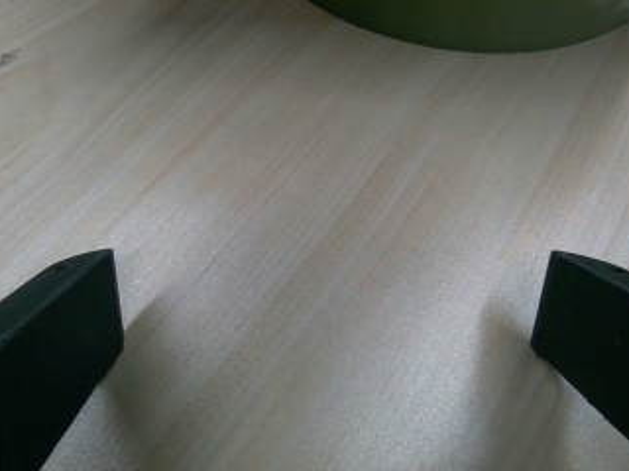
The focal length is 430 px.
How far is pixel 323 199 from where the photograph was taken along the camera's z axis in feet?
0.38

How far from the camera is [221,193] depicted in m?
0.12

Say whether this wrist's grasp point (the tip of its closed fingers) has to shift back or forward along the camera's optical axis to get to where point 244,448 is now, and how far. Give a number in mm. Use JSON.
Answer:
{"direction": "back", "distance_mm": 25}

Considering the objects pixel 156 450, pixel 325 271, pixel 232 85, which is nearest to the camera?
pixel 156 450

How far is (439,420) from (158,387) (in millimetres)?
62

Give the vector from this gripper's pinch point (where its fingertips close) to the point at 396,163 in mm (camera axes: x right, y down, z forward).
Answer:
(20, -28, 10)

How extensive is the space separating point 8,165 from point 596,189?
0.17 m

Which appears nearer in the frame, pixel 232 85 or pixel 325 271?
pixel 325 271

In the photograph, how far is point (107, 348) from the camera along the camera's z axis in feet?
0.25

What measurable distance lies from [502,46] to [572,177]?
0.05m

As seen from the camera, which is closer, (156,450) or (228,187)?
(156,450)

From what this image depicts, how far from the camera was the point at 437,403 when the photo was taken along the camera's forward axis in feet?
0.31

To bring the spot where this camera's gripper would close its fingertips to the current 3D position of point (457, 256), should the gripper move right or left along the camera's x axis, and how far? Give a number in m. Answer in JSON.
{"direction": "right", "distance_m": 0.034}

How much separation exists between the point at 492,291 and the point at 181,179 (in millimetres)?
87

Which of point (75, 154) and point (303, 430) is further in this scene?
point (75, 154)

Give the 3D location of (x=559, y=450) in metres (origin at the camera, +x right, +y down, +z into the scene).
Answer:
(0.051, 0.045, 0.092)

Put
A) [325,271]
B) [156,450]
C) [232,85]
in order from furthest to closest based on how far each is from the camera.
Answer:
[232,85]
[325,271]
[156,450]

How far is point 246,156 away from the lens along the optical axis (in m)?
0.12

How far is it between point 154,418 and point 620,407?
0.286ft

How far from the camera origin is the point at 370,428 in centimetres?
9.2

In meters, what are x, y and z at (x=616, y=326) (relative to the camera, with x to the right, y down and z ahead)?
(0.049, 0.015, 0.072)

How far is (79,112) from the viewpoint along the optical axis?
0.414 feet

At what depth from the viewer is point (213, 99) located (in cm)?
13.1

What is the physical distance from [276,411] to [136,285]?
4.5 cm

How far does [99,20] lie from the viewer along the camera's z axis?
145 millimetres

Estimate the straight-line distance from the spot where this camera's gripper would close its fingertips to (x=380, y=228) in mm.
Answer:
17

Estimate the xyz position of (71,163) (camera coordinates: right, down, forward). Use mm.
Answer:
(-70, -21, 118)
